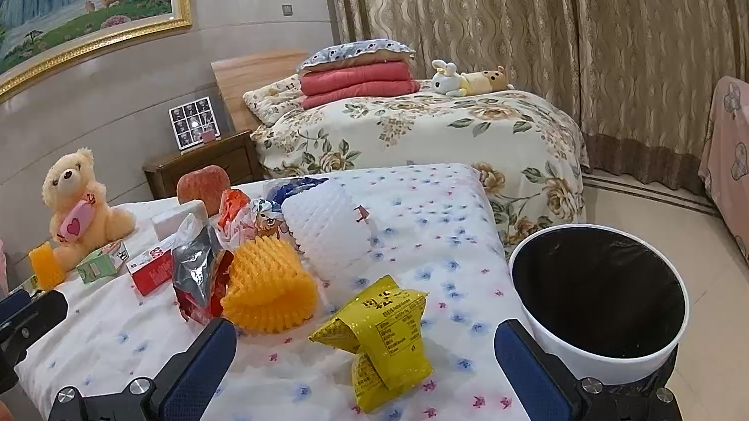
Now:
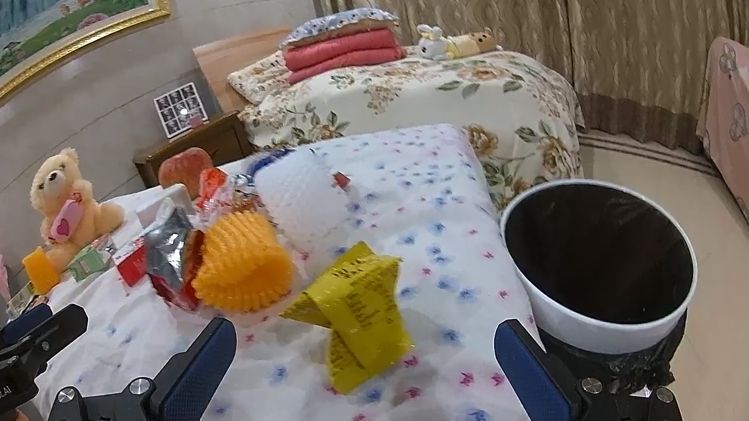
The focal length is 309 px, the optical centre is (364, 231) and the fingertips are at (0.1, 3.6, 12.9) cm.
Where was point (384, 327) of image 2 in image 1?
[408, 354]
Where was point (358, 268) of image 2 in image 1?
[387, 299]
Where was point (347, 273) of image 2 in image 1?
[377, 303]
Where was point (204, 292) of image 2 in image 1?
[231, 311]
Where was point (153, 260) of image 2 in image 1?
[177, 274]
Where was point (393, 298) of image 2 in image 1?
[418, 328]
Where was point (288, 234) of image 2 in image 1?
[312, 261]
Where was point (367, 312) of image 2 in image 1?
[395, 339]
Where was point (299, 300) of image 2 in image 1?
[330, 325]
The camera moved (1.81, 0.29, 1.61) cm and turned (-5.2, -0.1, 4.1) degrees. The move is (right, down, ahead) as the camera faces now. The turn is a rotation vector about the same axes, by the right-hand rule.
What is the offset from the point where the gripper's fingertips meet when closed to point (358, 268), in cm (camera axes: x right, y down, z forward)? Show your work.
Same point in image 1: (387, 299)
Lens distortion: small
With the camera's turn undone = (387, 299) rotated by (5.2, 0.1, -4.1) degrees = (391, 268)
Disparity in x = 391 - 358 = 33 px
Pixels from centre = 391 - 364 = 27 px
Depth = (focal length * move right - pixels from centre * move ahead) / disparity = (309 * 1.81 - 27 * 1.61) / 33 = (559.29 - 43.47) / 33 = 515.82 / 33 = 15.6 cm
Right of the camera = (x - centre x) * depth / focal length = (358 - 364) * 15.6 / 309 = -0.3 cm
Down from the camera = (y - centre y) * depth / focal length = (268 - 231) * 15.6 / 309 = 1.9 cm
From the fingertips = (right, down, depth) - fingertips = (-0.3, 1.9, 15.6) - (0.1, 3.6, 12.9) = (-0.4, -1.7, 2.7) cm
Would the fingertips close on that exact spot? no
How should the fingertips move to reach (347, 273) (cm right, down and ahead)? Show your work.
Same point in image 1: (377, 303)
Lens distortion: small
With the camera's turn undone = (377, 303) rotated by (5.2, 0.1, -4.1) degrees = (381, 273)
Disparity in x = 381 - 347 = 34 px
Pixels from centre = 381 - 364 = 17 px
Depth = (focal length * move right - pixels from centre * move ahead) / disparity = (309 * 1.81 - 17 * 1.61) / 34 = (559.29 - 27.37) / 34 = 531.92 / 34 = 15.6 cm
Right of the camera = (x - centre x) * depth / focal length = (347 - 364) * 15.6 / 309 = -0.9 cm
Down from the camera = (y - centre y) * depth / focal length = (273 - 231) * 15.6 / 309 = 2.1 cm
From the fingertips = (right, down, depth) - fingertips = (-0.9, 2.1, 15.6) - (0.1, 3.6, 12.9) = (-1.0, -1.5, 2.7) cm
Would the fingertips close on that exact spot? no
